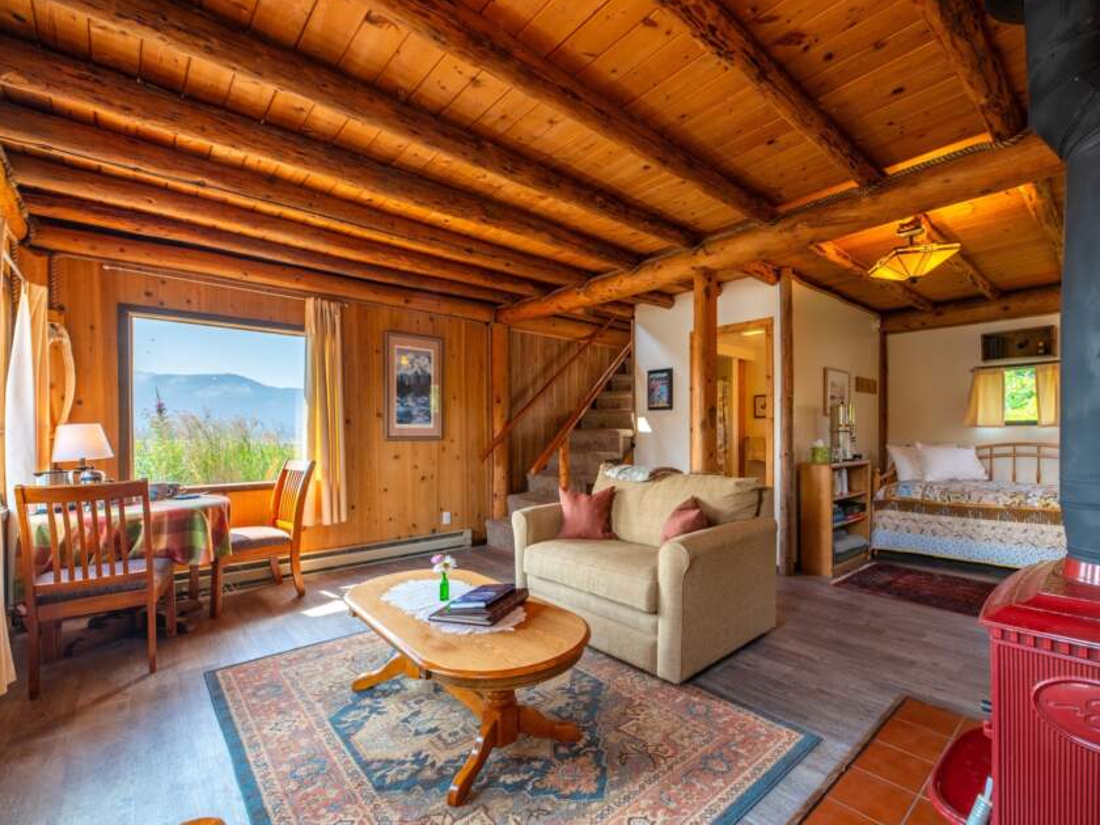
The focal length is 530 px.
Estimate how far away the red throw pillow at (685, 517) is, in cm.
290.0
